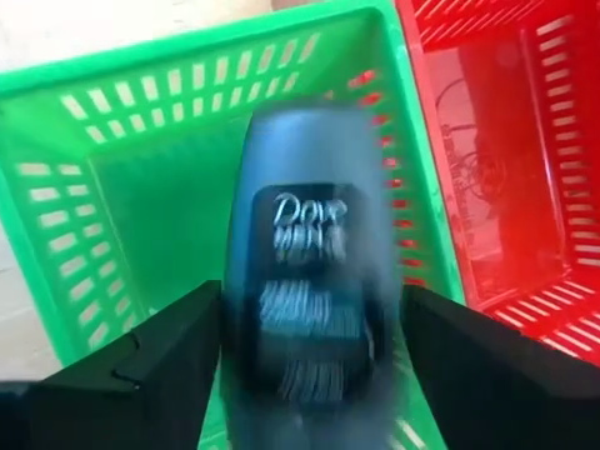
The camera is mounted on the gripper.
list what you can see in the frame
A dark Dove bottle between black gripper fingers, a green basket, a red basket and a pale surface.
I want to know how far the point at (98, 315) is from the camera. (in cm) Write numbers in words.
Twelve centimetres.
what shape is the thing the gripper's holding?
elongated, with a rounded top
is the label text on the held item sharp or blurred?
blurred, looks like motion blur
What's the distance to the green basket at pixel (98, 163) from the camera position? (in cm) Write numbers in words.
Fourteen centimetres.
What's the depth to the point at (133, 421)? (in cm) Write numbers in words.
Five centimetres.
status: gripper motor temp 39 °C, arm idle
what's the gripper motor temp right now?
39 °C
Please compare the dark grey oval bottle at pixel (309, 250) and the point at (90, 180) and say which is nearer to the camera.
The dark grey oval bottle at pixel (309, 250).
